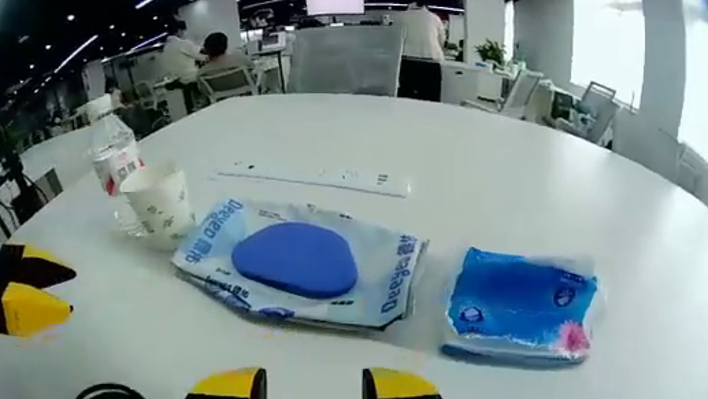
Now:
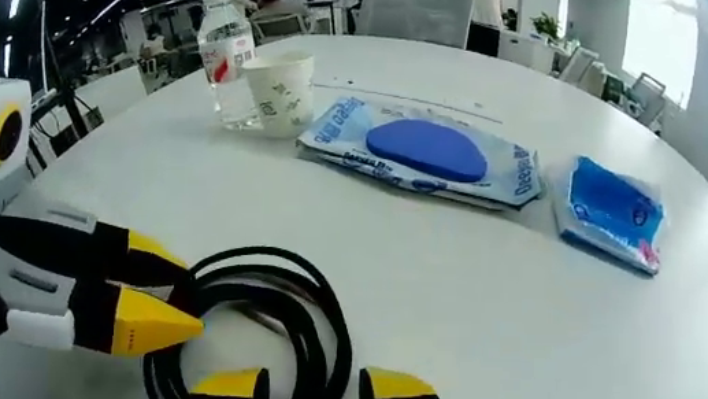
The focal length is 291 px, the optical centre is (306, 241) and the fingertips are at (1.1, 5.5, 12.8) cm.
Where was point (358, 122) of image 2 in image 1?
[230, 233]
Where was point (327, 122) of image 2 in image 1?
[199, 238]
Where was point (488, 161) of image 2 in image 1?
[359, 267]
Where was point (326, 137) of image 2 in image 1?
[196, 255]
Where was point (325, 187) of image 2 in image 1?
[189, 314]
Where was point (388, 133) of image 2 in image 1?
[253, 247]
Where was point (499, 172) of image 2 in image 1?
[370, 280]
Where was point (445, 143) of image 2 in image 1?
[314, 251]
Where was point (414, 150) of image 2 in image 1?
[274, 267]
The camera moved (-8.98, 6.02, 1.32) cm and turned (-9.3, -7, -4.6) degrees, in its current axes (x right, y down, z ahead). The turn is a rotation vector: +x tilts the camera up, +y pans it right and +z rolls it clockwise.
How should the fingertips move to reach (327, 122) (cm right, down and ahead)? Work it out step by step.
Match in image 1: (199, 238)
Lens distortion: too large to triangulate
Depth by eye ~ 26.4 cm
Right of the camera ~ 2.1 cm
Down from the camera ~ -11.5 cm
Offset = (right, down, depth) - fingertips = (2.1, -11.5, 26.4) - (1.1, 5.5, 12.8) = (1.0, -17.0, 13.6) cm
Is that point where the fingertips would close? no
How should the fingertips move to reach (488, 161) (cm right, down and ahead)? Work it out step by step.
Match in image 1: (359, 267)
Lens distortion: too large to triangulate
Depth by eye ~ 22.0 cm
Right of the camera ~ 16.6 cm
Down from the camera ~ -7.3 cm
Offset = (right, down, depth) - fingertips = (16.6, -7.3, 22.0) - (1.1, 5.5, 12.8) = (15.5, -12.8, 9.2) cm
Is that point where the fingertips would close? no
